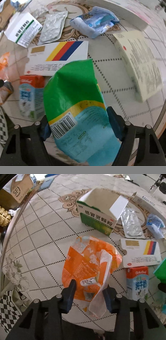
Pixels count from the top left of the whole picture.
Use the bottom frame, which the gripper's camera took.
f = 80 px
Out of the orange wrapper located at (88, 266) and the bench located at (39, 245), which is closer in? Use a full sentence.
Of the orange wrapper located at (88, 266) and the bench located at (39, 245), the lower depth value goes to the orange wrapper.
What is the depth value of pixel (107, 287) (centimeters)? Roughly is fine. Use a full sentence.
The estimated depth of pixel (107, 287) from the camera is 9 centimeters.
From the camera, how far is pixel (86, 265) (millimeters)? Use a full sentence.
Seen from the camera, pixel (86, 265) lies at a depth of 114 millimeters.
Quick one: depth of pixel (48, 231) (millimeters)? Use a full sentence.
Pixel (48, 231) sits 222 millimeters from the camera.
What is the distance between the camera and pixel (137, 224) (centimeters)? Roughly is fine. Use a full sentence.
Measured from the camera, pixel (137, 224) is 20 centimeters away.
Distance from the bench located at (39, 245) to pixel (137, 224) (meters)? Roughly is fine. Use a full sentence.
A string stretched from pixel (137, 224) to the bench located at (39, 245) would measure 0.32 meters.
